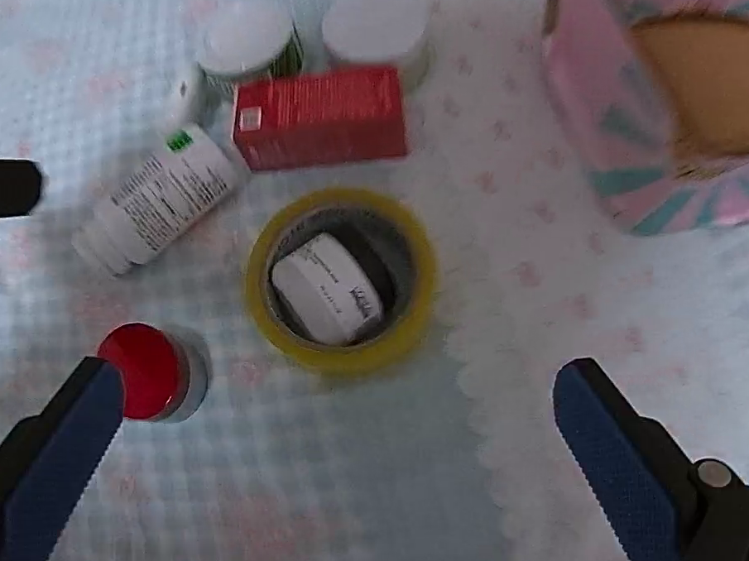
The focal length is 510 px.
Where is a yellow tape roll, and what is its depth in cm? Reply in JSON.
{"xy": [420, 285], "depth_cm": 23.7}
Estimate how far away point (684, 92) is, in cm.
28.1
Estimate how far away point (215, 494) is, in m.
0.23
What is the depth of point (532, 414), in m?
0.23
